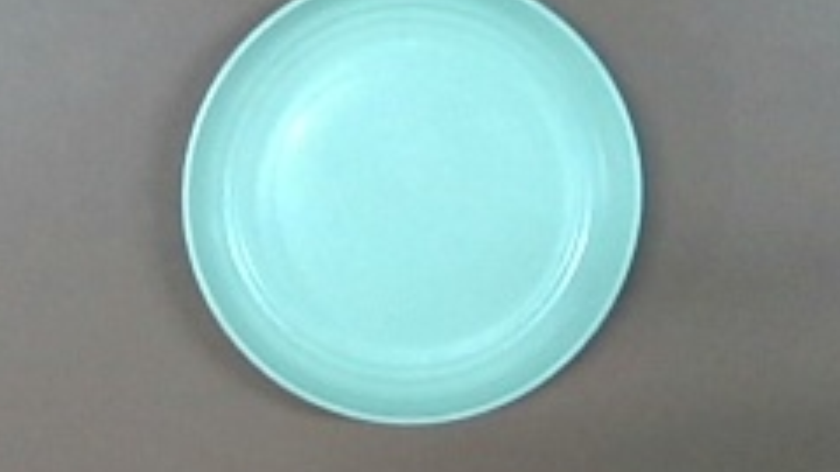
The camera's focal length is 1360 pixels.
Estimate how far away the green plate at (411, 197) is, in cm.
59.4
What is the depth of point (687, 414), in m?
0.625
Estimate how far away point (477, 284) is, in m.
0.613
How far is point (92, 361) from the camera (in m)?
0.631
